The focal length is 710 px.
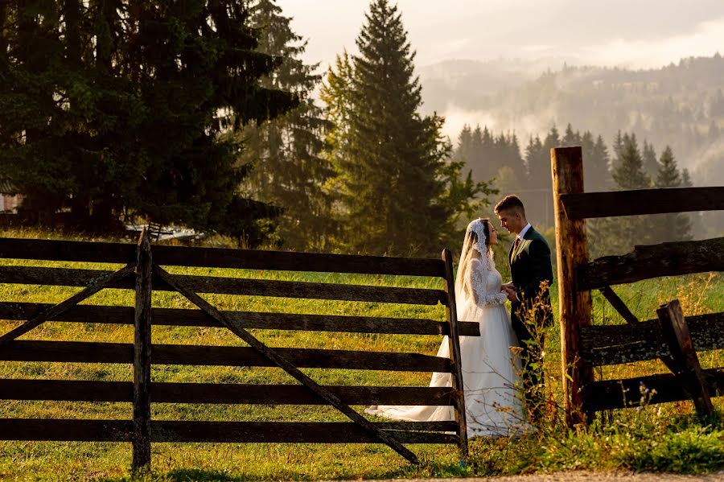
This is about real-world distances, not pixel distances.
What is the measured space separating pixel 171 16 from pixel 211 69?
1973 mm

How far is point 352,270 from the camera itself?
6504mm

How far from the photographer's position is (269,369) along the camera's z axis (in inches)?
408

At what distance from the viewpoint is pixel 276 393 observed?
624 centimetres

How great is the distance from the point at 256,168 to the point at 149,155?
2136 centimetres

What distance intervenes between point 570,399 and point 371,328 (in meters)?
1.86

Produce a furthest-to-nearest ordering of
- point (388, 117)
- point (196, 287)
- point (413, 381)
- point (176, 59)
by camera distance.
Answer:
point (388, 117) > point (176, 59) > point (413, 381) > point (196, 287)

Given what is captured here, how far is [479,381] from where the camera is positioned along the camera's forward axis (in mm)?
7898

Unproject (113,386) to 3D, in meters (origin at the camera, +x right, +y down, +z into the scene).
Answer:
(-2.07, 1.21, 5.89)

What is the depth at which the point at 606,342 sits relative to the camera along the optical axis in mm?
5953

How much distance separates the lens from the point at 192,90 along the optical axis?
1947 cm

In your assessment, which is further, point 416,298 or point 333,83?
point 333,83

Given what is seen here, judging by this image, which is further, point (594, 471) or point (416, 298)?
point (416, 298)

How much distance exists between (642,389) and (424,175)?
3320 centimetres

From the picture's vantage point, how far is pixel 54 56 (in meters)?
18.2

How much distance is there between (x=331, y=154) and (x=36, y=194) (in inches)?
939

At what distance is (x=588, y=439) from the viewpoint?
5.28 meters

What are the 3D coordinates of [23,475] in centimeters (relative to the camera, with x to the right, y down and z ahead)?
(-275, 191, 577)

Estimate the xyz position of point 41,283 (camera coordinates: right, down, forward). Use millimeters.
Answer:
(-2644, 352, 5844)

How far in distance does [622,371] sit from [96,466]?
6.87 metres

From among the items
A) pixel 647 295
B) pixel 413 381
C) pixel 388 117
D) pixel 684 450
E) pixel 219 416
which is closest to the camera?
pixel 684 450

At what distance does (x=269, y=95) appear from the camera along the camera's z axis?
21.2 meters

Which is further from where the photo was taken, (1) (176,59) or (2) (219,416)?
(1) (176,59)
